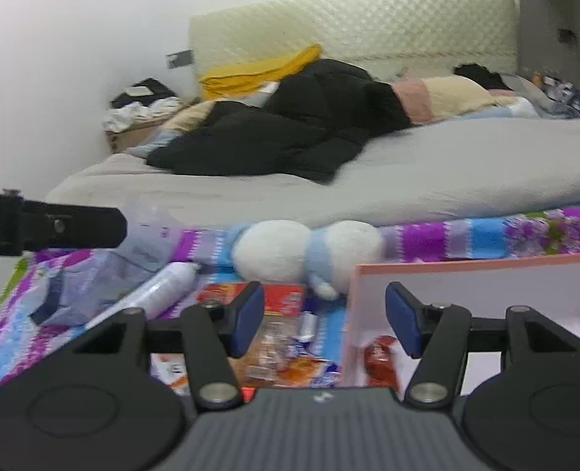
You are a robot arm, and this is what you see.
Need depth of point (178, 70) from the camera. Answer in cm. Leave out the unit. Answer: 194.5
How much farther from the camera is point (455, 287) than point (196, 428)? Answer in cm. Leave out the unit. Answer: 35.1
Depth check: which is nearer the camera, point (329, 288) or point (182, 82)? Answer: point (329, 288)
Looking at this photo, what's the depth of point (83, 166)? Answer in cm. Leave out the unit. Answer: 158.5
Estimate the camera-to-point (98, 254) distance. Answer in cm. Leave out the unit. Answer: 64.0
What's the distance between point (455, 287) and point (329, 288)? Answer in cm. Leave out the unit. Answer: 17.4
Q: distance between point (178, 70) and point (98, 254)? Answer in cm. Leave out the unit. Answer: 169.1
